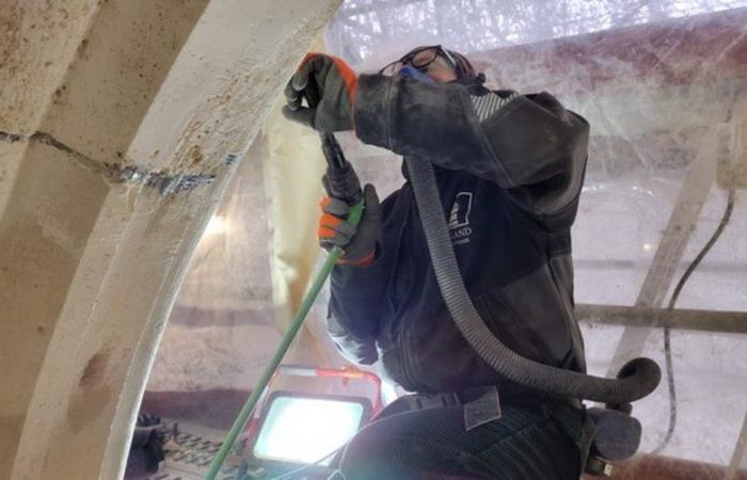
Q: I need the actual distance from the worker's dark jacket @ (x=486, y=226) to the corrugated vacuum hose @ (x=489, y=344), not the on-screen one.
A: About 0.27 m apart.
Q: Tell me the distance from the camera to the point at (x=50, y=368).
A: Depth: 1.15 m.
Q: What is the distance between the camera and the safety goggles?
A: Roughly 1.82 m from the viewpoint.
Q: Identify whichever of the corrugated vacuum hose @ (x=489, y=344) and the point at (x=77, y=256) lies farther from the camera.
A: I'd go with the corrugated vacuum hose @ (x=489, y=344).
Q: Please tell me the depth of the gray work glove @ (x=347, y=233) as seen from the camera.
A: The camera is 1.71 m from the gray work glove @ (x=347, y=233).
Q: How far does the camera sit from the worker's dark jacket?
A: The worker's dark jacket sits about 1.71 m away.
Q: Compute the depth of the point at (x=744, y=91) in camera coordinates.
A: Roughly 2.11 m from the viewpoint.
